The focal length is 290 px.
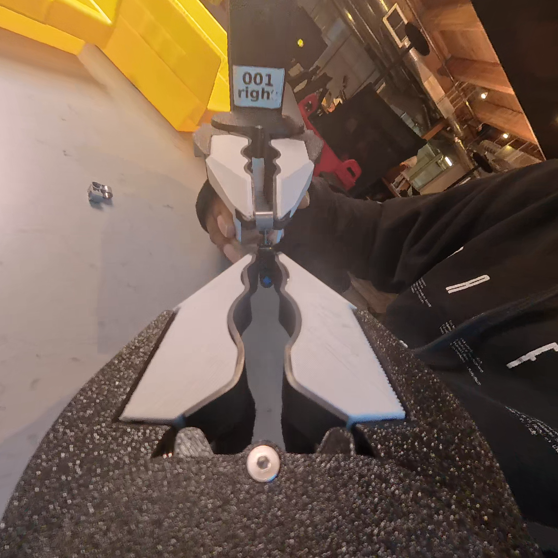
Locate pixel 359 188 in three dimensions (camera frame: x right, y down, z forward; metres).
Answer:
(0.346, -0.391, 1.246)

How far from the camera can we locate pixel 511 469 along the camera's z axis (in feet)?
0.588

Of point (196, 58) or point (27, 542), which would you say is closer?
point (27, 542)

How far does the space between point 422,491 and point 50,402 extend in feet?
0.479

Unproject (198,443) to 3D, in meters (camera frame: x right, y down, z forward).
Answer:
(-0.017, 0.034, 0.057)

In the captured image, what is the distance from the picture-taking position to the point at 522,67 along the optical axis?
3.381 metres

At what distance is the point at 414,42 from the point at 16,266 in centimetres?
446.6

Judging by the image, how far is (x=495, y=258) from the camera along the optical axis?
0.283 meters

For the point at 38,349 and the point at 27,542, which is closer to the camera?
the point at 27,542

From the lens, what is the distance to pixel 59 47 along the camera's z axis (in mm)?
286

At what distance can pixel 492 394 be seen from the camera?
0.217 m

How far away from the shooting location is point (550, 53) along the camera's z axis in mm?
3097

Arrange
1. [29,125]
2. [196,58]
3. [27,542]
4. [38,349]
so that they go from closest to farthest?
1. [27,542]
2. [38,349]
3. [29,125]
4. [196,58]

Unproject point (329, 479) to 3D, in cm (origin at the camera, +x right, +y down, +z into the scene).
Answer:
(0.9, 3.5, 5.0)

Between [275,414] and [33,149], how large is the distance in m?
0.253

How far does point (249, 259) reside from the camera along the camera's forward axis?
125mm

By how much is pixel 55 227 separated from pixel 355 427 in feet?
0.653

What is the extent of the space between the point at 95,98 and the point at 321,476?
0.371 metres

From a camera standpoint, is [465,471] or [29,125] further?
[29,125]

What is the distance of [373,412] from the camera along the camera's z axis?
0.065 metres

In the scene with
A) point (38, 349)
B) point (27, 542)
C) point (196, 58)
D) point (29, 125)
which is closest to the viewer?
point (27, 542)

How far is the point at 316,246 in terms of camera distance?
37.5 cm

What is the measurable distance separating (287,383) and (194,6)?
2.076ft
